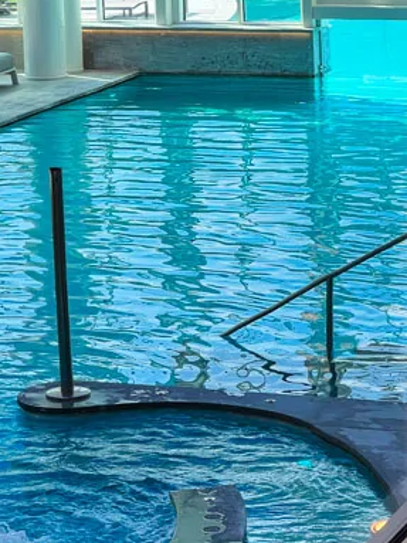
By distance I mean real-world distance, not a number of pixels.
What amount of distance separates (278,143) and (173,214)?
2708mm

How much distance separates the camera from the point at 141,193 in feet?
41.4

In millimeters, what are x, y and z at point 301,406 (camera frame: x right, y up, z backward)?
(480, -659, -7718)

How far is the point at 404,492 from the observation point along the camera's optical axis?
611cm

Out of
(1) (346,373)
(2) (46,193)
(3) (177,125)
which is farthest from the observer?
(3) (177,125)

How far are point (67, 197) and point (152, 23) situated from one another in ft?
21.2

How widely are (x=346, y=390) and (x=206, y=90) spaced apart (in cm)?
994

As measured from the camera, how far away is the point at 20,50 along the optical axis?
1891 centimetres

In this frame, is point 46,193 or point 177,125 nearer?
point 46,193

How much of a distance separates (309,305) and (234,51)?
360 inches

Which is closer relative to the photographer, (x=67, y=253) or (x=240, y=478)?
(x=240, y=478)

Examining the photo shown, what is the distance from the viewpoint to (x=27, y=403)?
802 centimetres

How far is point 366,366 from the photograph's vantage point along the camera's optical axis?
329 inches

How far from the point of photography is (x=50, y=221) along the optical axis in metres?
11.9

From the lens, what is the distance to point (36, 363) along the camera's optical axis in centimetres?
872

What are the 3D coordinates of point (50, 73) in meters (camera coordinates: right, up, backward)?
(-1.76, 2.28, -17.92)

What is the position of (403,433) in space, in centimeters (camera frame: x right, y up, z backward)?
(92, -74, -725)

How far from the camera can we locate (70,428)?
7788 mm

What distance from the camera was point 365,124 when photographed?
15.1m

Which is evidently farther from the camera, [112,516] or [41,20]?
[41,20]

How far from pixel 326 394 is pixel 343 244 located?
2971 millimetres

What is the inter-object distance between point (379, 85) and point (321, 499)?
11269 millimetres

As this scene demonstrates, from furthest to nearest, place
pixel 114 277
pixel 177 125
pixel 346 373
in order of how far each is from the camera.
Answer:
pixel 177 125 > pixel 114 277 > pixel 346 373
